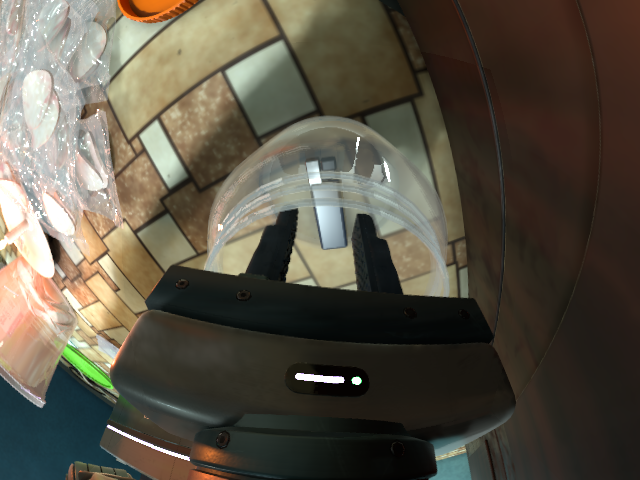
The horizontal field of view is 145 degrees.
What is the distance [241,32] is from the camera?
13.8cm

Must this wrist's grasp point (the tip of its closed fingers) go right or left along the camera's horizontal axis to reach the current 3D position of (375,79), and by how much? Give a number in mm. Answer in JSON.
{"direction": "right", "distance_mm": 37}

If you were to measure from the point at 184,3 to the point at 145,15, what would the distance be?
5.0cm

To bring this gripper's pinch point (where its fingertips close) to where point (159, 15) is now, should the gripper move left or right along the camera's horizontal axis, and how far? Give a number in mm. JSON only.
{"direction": "left", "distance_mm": 129}

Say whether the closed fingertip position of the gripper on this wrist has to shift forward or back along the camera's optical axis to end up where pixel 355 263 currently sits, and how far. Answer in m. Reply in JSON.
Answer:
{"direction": "back", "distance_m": 0.026}

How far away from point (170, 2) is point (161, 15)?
21mm

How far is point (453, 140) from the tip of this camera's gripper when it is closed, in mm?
120

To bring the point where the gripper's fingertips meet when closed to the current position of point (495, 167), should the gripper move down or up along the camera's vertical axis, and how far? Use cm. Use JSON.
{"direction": "up", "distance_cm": 3.1}

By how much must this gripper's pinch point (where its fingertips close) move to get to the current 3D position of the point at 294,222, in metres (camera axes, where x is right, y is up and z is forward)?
(-0.018, -0.001, -0.020)

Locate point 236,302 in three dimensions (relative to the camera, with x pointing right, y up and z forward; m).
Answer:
(-0.024, -0.018, 0.068)

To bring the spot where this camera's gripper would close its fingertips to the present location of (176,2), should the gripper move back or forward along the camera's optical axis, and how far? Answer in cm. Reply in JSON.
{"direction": "back", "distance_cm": 4.8}

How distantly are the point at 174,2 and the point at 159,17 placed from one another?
0.068 ft

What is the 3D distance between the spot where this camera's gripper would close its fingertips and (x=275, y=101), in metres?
0.101

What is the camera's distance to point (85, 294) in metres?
0.321

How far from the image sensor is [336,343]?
61 millimetres

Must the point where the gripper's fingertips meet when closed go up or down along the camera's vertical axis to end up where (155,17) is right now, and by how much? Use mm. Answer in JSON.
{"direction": "up", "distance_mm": 164}

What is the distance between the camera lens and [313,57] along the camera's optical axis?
150 mm

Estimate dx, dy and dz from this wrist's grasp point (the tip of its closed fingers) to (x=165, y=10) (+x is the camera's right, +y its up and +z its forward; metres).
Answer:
(-0.132, 0.179, -0.046)

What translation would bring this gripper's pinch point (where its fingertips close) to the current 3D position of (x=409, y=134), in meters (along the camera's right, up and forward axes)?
(0.067, 0.072, 0.015)

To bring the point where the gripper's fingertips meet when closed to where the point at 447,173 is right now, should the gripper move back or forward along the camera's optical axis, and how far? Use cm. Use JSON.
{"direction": "forward", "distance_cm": 2.9}
